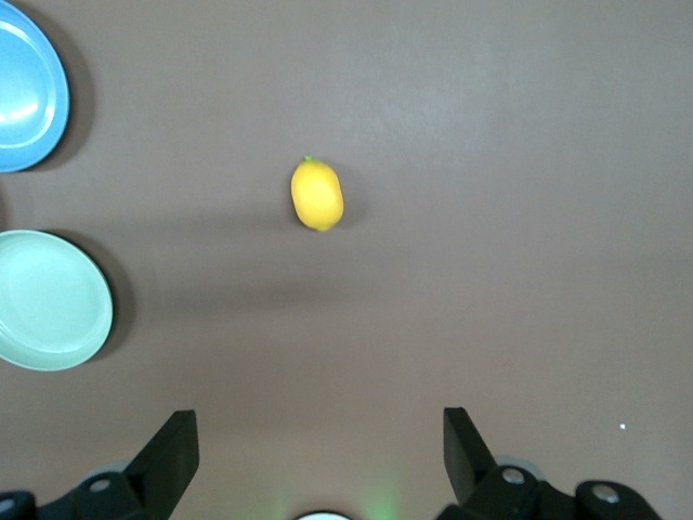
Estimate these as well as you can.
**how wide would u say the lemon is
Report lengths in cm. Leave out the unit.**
5.9

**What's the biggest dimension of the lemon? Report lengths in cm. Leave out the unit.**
8.3

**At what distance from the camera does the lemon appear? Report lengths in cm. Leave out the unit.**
49.0

